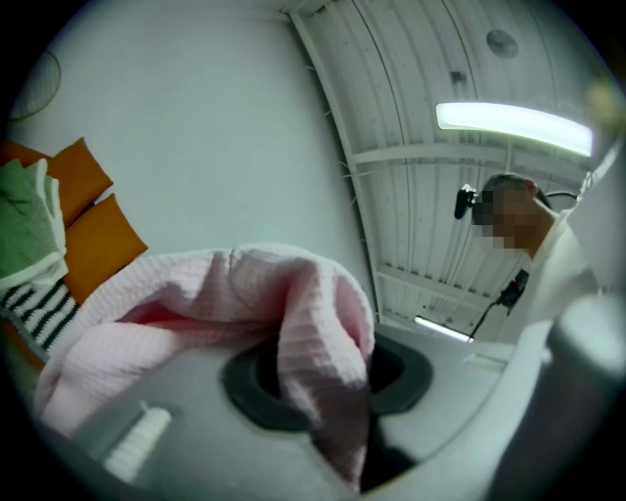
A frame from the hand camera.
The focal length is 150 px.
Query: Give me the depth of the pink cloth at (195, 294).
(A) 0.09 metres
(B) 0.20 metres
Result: (A) 0.09 metres
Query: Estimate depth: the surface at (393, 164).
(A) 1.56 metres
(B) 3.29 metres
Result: (A) 1.56 metres
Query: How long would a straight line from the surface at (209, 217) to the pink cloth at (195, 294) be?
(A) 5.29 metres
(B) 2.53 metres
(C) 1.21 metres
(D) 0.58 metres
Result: (C) 1.21 metres
